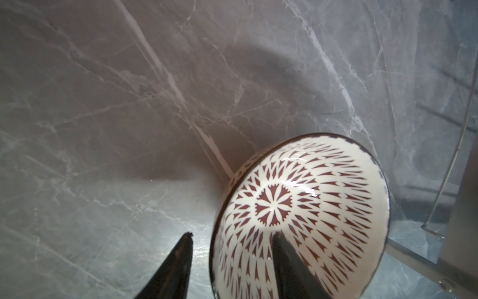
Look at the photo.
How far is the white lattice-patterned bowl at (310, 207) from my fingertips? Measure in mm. Distance is 76 millimeters.
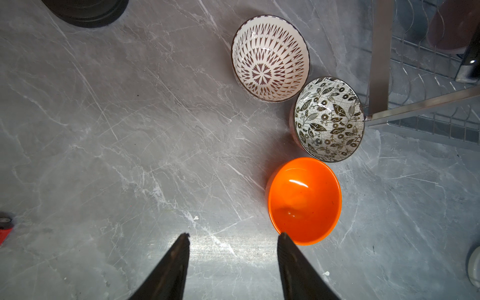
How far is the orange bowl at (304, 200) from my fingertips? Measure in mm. Distance is 207 millimeters.
